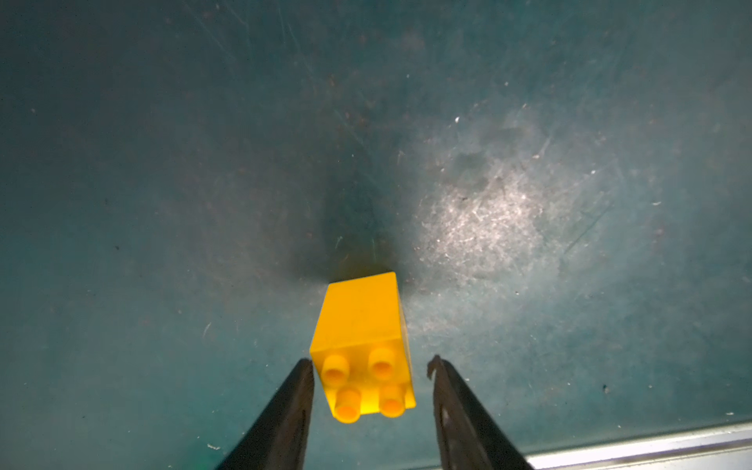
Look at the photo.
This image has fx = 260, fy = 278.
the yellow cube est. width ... 3.1 cm
